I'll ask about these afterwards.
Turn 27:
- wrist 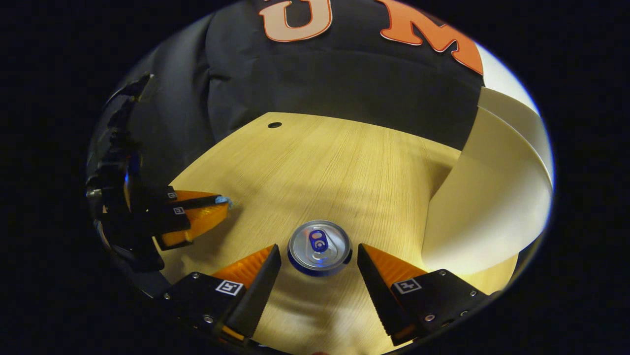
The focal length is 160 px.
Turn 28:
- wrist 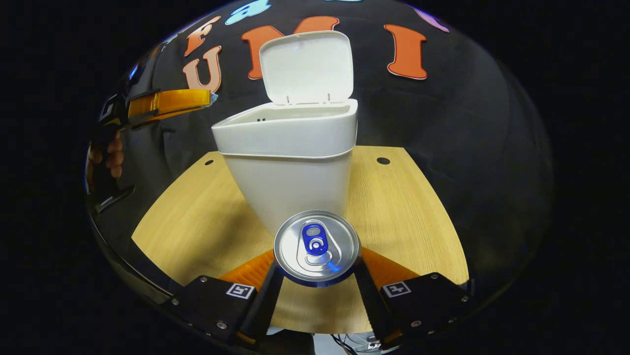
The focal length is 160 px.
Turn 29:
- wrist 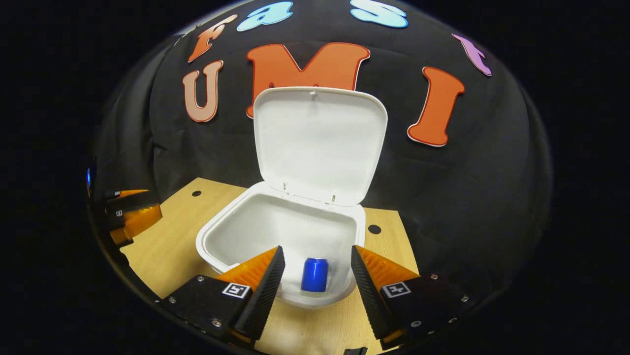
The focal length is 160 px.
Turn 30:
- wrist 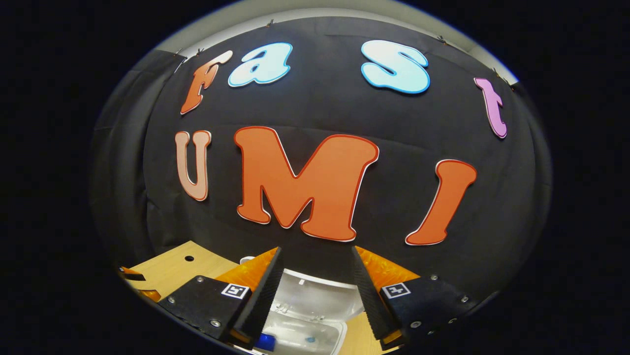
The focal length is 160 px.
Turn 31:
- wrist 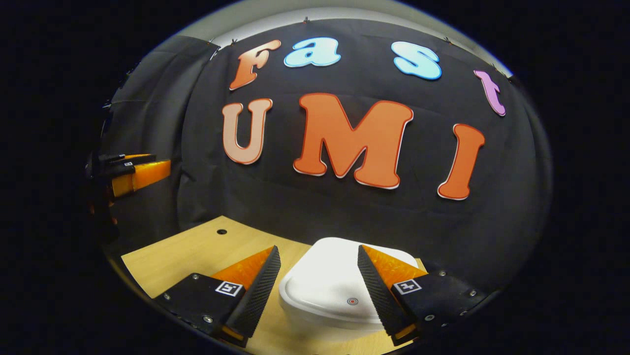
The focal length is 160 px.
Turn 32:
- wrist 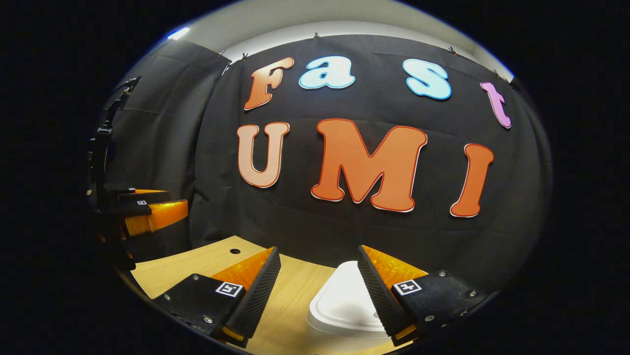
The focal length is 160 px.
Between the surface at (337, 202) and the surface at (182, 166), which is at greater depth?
surface at (182, 166)
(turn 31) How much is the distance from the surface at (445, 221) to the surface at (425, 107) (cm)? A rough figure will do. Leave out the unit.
43
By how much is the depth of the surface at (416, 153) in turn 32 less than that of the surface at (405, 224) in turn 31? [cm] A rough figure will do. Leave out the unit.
10
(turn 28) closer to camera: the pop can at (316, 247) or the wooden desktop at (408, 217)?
pop can
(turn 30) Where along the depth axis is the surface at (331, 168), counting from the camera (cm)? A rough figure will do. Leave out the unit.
32
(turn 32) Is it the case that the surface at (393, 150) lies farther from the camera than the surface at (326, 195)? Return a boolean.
false
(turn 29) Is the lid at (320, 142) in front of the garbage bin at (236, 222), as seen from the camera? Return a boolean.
true
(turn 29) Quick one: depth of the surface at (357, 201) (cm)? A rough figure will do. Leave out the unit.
24
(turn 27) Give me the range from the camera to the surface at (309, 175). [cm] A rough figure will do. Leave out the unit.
33
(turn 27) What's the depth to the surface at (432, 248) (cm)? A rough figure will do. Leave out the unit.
17
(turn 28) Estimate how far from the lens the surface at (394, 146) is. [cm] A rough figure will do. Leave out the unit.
62
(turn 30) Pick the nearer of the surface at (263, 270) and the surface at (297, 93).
surface at (263, 270)
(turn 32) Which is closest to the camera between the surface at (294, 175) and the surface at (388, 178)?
surface at (388, 178)
